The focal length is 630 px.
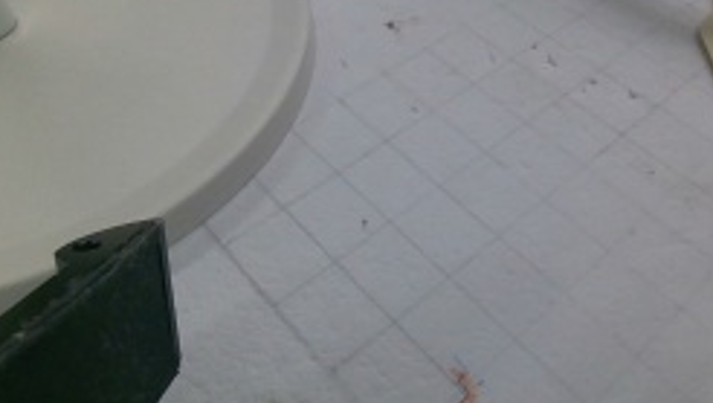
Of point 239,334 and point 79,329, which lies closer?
point 79,329

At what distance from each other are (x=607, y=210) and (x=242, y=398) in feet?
0.367

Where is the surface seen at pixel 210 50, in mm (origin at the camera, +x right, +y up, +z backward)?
(-46, 48, -207)

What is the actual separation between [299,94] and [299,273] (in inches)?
2.56

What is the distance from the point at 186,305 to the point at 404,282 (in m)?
0.056

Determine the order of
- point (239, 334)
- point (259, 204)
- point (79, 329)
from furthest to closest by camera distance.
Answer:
point (259, 204) → point (239, 334) → point (79, 329)

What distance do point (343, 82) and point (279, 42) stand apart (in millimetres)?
24

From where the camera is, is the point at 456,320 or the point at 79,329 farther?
the point at 456,320

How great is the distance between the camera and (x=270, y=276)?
168mm

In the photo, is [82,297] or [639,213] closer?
[82,297]

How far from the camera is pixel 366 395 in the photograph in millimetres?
147

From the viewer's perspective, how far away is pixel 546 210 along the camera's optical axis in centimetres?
17.8

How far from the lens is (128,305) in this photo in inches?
3.20

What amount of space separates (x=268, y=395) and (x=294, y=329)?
0.018 m

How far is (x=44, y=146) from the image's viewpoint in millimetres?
184

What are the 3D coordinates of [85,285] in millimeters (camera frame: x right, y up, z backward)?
(-30, -9, -73)

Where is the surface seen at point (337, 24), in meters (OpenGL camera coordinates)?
(-0.006, 0.064, -0.231)

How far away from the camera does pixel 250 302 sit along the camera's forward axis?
6.42 inches

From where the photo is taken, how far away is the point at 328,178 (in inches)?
7.37

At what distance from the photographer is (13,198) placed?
172 millimetres

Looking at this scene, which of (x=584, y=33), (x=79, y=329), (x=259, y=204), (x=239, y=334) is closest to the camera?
(x=79, y=329)

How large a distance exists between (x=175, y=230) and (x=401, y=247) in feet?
0.199

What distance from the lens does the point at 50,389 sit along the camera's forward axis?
0.064 meters
